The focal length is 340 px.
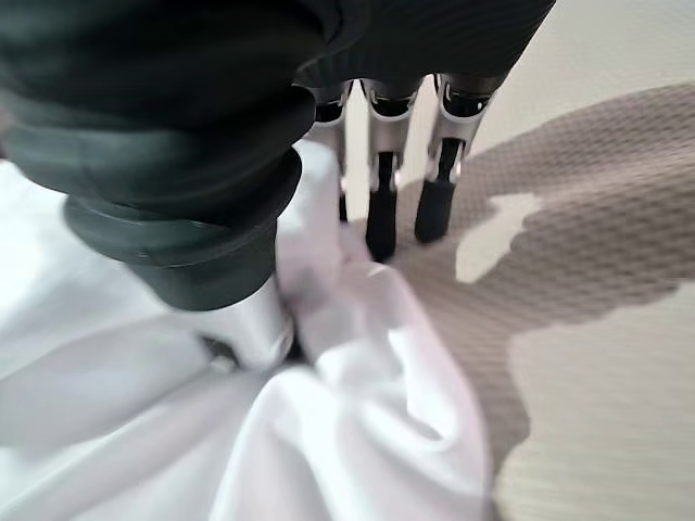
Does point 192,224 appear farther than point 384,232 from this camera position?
No

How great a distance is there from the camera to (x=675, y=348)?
3.52 inches

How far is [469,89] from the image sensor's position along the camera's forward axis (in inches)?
4.14

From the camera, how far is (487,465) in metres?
0.090

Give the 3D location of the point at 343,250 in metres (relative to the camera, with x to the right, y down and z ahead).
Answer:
(0.004, -0.010, 0.124)

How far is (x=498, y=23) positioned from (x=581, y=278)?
3.06 inches

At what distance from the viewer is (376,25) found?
7.4 centimetres

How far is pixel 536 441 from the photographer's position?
0.304ft

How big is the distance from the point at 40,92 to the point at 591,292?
0.135m

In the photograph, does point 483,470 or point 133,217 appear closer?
point 133,217

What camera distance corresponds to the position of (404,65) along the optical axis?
0.286 ft

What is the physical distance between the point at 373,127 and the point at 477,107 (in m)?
0.035

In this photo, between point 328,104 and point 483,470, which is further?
point 328,104

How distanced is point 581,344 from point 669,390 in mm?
21

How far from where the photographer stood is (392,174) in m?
0.138

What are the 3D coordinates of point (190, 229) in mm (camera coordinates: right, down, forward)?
(-26, -8, 62)

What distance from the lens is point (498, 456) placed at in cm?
9.2

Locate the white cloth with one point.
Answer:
[359, 414]
